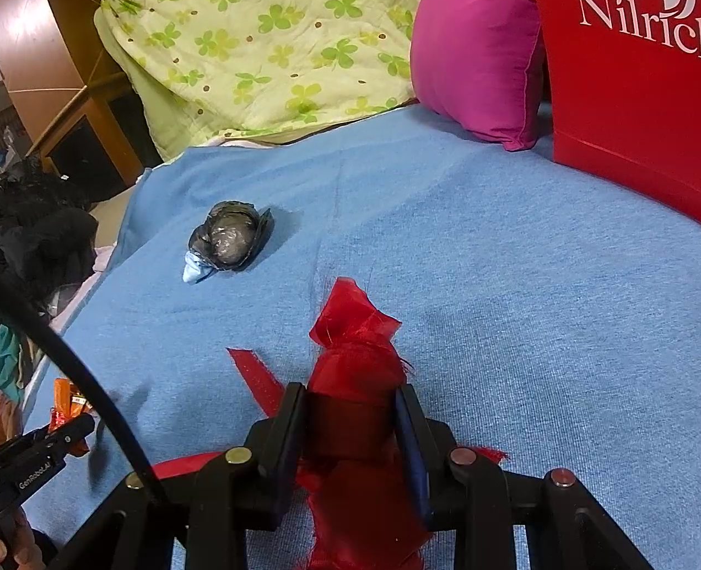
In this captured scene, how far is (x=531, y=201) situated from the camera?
0.27 metres

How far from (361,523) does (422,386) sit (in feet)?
0.33

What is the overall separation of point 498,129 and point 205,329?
0.39m

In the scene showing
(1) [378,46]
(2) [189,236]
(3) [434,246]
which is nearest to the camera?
(3) [434,246]

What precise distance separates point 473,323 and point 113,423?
19.0cm

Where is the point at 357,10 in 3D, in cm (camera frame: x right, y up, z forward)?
(2.3, 75.1, 69.7)

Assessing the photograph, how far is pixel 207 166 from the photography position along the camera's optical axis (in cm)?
62.5

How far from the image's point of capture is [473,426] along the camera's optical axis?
0.495 feet

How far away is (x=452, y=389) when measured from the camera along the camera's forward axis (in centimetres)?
17.0

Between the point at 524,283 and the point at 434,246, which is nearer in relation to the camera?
the point at 524,283

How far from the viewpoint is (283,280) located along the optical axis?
289 millimetres

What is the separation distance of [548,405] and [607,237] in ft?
0.50

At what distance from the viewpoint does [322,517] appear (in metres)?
0.09

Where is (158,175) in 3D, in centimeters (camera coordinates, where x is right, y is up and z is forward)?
(-43.0, 25.1, 64.6)

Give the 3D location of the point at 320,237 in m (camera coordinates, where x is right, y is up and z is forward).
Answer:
(-0.028, 0.044, 0.314)

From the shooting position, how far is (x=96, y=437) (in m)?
0.23

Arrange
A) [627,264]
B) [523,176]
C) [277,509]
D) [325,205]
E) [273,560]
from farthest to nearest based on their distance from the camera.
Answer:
[325,205]
[523,176]
[627,264]
[273,560]
[277,509]

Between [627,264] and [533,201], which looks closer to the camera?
[627,264]

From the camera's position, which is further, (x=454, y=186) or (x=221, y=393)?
(x=454, y=186)

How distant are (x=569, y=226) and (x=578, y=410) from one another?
15.7 cm

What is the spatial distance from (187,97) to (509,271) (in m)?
0.94

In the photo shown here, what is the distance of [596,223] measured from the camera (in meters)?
0.22

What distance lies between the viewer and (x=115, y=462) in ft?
0.67
